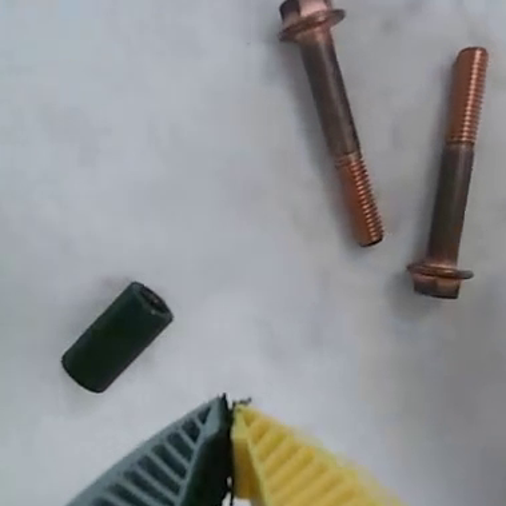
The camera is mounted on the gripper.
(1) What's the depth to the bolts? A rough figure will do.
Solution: Roughly 19 centimeters.
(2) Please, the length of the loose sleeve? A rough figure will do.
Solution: Roughly 4 centimeters.
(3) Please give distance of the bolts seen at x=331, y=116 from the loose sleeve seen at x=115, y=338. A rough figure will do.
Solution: Roughly 10 centimeters.
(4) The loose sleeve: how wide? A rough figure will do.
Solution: Roughly 2 centimeters.
